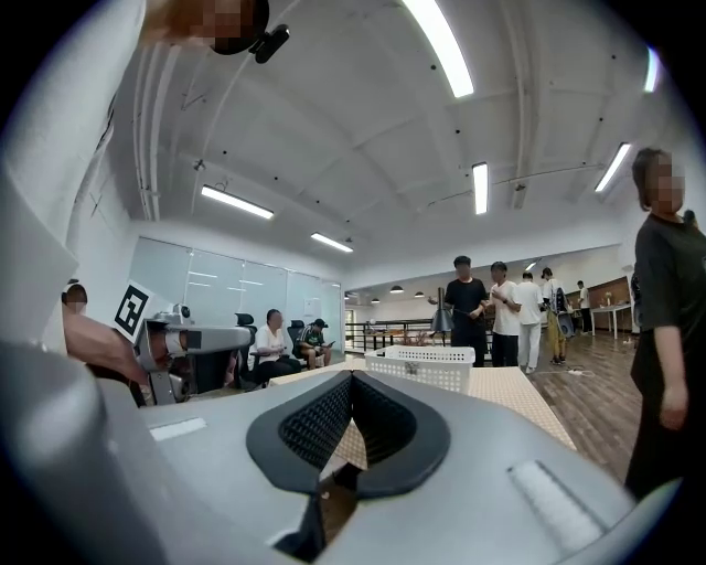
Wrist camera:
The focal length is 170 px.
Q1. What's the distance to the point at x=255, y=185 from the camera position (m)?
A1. 2.685 metres from the camera.

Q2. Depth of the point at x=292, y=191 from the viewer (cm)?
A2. It's about 305.1 centimetres away.

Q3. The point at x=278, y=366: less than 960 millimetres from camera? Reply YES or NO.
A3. NO

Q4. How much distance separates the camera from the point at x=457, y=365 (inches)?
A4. The camera is 14.3 inches from the point at x=457, y=365.

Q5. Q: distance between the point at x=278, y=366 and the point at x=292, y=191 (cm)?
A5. 316.9 centimetres

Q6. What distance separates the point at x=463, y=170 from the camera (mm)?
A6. Estimated at 2335 millimetres.

